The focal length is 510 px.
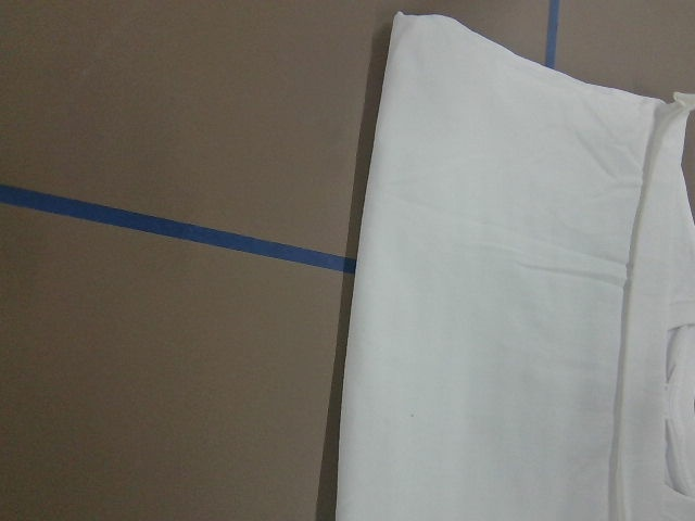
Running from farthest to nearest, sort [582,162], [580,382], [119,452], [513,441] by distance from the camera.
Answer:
[582,162] → [580,382] → [513,441] → [119,452]

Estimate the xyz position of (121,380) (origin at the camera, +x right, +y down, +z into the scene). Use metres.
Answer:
(-0.127, 0.066, 0.283)

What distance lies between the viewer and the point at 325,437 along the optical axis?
1.046 ft

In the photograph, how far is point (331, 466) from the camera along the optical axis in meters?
0.318

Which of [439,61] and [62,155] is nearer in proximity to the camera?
[62,155]

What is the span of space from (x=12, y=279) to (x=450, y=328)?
26.7 centimetres

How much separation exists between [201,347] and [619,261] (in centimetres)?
33.9

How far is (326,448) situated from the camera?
1.045 ft

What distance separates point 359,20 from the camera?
1.186ft

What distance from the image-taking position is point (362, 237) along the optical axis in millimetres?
339

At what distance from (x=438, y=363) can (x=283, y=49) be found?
0.777 feet

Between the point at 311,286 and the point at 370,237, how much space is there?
2.06 inches

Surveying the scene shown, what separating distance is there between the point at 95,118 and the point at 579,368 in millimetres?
378

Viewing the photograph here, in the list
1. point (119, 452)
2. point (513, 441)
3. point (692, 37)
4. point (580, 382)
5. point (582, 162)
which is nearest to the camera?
point (119, 452)

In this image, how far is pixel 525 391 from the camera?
371 mm

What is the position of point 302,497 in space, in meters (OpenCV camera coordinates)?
(-0.028, 0.144, 0.310)

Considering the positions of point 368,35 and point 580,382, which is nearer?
point 368,35

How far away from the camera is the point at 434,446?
0.340 metres

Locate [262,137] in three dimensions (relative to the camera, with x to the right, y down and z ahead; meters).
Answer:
(-0.055, -0.082, 0.327)

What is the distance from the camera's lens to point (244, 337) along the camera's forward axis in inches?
12.17

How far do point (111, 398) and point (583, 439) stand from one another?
13.14 inches

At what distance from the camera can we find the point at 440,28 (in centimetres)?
37.7

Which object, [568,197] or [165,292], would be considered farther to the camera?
[568,197]
